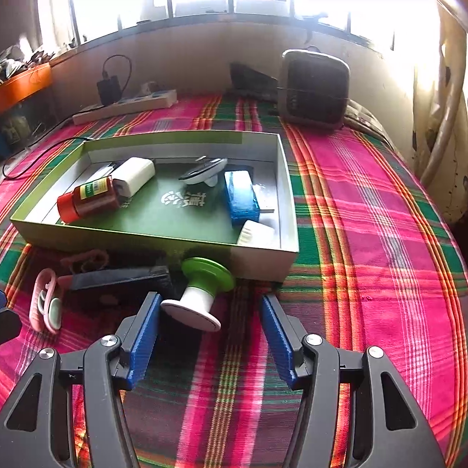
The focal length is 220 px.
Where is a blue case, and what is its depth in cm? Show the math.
Pixel: (241, 198)
Edges: (226, 199), (254, 193)
Apparent span = √((254 − 226)² + (199 − 193)²) = 29 px
Physical span ≈ 2.3 cm
Depth = focal length × physical span ÷ apparent span = 220 × 2.3 ÷ 29 = 17.4 cm
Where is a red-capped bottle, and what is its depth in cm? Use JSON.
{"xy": [88, 198], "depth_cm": 16.5}
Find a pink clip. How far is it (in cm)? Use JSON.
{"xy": [46, 306], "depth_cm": 11.6}
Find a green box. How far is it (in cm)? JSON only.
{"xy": [283, 170], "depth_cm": 16.9}
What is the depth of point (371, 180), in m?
0.210
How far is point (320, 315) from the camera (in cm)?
12.2
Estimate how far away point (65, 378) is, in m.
0.059
